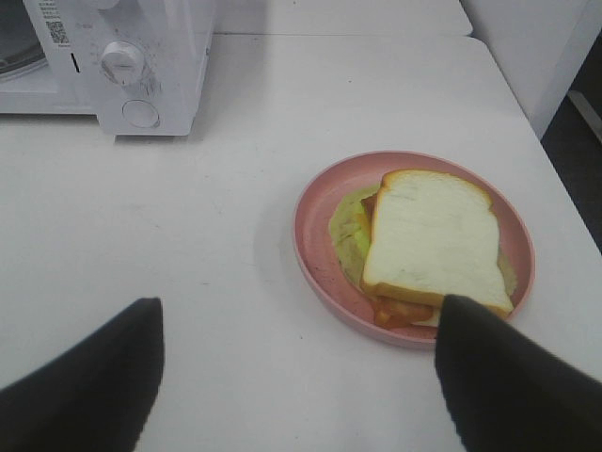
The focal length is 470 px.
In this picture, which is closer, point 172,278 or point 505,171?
point 172,278

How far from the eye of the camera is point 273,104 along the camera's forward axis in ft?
1.894

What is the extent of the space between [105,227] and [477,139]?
41.2 centimetres

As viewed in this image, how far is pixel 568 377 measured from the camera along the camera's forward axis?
8.1 centimetres

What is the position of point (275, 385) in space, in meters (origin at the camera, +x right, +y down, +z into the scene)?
(-0.019, 0.133, 0.353)

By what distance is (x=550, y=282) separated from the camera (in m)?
0.421

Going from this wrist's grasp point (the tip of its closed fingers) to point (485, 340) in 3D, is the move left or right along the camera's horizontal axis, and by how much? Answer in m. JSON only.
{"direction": "right", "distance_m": 0.037}

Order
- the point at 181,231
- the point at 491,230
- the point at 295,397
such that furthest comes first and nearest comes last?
1. the point at 181,231
2. the point at 491,230
3. the point at 295,397

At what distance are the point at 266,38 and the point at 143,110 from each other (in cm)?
26.8

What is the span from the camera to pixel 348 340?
378mm

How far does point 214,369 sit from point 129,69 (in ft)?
0.900

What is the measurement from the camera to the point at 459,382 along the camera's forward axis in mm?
108

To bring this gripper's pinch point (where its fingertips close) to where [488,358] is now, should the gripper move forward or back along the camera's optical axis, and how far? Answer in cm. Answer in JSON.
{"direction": "back", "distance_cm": 2.6}

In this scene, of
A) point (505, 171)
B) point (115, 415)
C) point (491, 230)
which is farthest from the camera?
point (505, 171)

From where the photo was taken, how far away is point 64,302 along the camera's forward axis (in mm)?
395

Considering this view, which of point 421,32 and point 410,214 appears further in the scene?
point 421,32

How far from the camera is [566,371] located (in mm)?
83

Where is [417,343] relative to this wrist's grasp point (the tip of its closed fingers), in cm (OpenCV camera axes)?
(8.7, 7.0, 23.3)

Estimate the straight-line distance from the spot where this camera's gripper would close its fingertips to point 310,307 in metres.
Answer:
0.282

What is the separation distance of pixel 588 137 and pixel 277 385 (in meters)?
1.737

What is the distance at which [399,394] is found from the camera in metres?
0.352

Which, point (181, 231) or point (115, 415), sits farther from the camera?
point (181, 231)

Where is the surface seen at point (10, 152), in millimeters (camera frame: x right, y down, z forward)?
(-313, -60, 513)

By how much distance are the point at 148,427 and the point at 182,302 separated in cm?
9.8

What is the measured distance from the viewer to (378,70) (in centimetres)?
63.3

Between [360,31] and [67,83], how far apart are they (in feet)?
1.375

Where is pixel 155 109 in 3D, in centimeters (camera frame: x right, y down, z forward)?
(-14.9, -10.1, 48.3)
